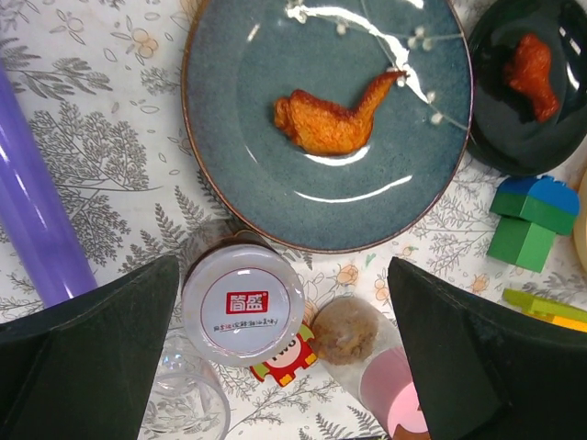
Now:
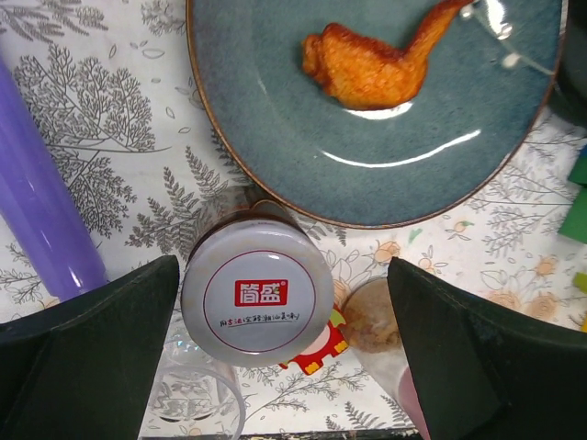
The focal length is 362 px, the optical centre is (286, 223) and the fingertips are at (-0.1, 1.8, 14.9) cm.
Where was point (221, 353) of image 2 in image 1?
[214, 354]
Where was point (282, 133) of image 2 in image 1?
[258, 175]
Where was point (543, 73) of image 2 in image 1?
[461, 128]
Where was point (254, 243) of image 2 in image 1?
[242, 262]
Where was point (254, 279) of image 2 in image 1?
[242, 291]
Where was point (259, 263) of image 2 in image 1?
[245, 278]
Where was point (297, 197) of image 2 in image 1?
[271, 228]
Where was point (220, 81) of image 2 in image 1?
[208, 133]
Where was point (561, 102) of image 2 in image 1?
[477, 150]
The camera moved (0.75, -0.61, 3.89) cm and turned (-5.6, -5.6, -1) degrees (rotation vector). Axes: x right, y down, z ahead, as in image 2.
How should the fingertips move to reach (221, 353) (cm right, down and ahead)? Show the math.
In image 1: (214, 354)
Lens distortion: small
Corrected for the turn = (214, 354) rotated by (5.6, 5.6, 1) degrees = (250, 313)
Disparity in y = 313 - 353 = -40 px
Pixels from centre = 313 - 223 = 90 px
Depth = (focal length * move down - pixels from centre * move ahead) / disparity = (362 * (-0.61) - 90 * 3.89) / (-40) = (-220.82 - 350.1) / (-40) = -570.92 / (-40) = 14.3 cm
Right of the camera = (x - centre x) * depth / focal length = (221 - 286) * 14.3 / 362 = -2.6 cm
Down from the camera = (y - centre y) * depth / focal length = (353 - 223) * 14.3 / 362 = 5.1 cm
From the fingertips = (right, down, depth) - fingertips = (-2.6, 5.1, 14.3) - (-0.1, 1.8, 14.9) = (-2.5, 3.3, -0.6) cm
Between the fingers? maybe
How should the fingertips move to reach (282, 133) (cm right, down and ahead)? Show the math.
In image 1: (258, 175)
Lens distortion: small, but the parallax is too slight for a reliable depth
Depth: about 20.5 cm
Right of the camera = (x - centre x) * depth / focal length = (282 - 286) * 20.5 / 362 = -0.2 cm
Down from the camera = (y - centre y) * depth / focal length = (133 - 223) * 20.5 / 362 = -5.1 cm
From the fingertips = (right, down, depth) - fingertips = (-0.2, -5.1, 20.5) - (-0.1, 1.8, 14.9) = (-0.1, -6.9, 5.6) cm
Between the fingers? no
